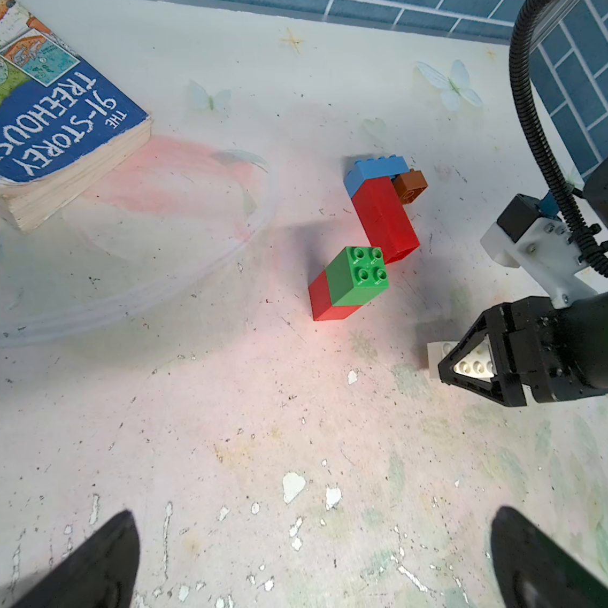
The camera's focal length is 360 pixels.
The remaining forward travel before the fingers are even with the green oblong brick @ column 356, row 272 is 19 cm.
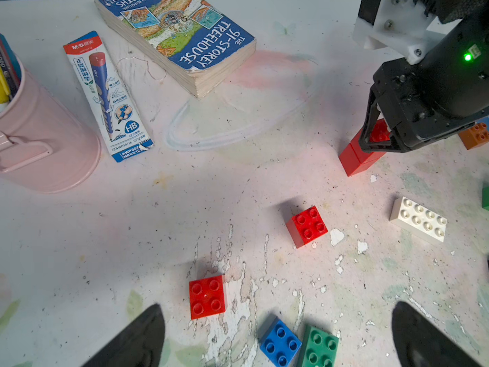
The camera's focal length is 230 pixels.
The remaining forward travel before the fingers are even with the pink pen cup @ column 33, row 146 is 13 cm.
